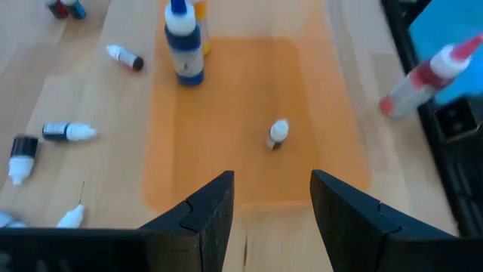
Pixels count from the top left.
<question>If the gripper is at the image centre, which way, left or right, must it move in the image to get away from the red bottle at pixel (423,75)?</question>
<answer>left</answer>
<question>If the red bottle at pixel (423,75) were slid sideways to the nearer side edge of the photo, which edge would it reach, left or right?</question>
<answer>right</answer>
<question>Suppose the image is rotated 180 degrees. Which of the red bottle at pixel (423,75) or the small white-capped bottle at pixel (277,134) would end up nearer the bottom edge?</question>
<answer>the red bottle</answer>
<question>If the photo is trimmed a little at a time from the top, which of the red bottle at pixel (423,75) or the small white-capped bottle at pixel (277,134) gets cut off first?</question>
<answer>the red bottle</answer>
